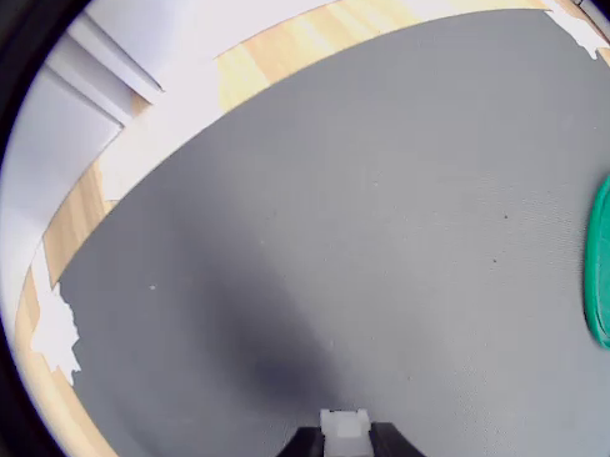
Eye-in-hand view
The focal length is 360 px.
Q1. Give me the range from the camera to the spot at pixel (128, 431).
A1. The spot at pixel (128, 431) sits about 0.104 metres away.

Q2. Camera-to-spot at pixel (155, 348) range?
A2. 0.105 metres.

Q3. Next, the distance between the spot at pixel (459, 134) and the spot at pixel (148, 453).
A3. Around 0.184 metres, point to point.

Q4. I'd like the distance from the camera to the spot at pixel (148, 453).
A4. Its depth is about 0.101 metres.

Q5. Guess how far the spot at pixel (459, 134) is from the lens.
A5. 0.101 metres from the camera.

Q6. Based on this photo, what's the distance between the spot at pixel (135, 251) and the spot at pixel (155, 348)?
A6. Just about 0.035 metres.

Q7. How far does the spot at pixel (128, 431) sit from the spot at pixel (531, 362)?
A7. Close to 0.171 metres.

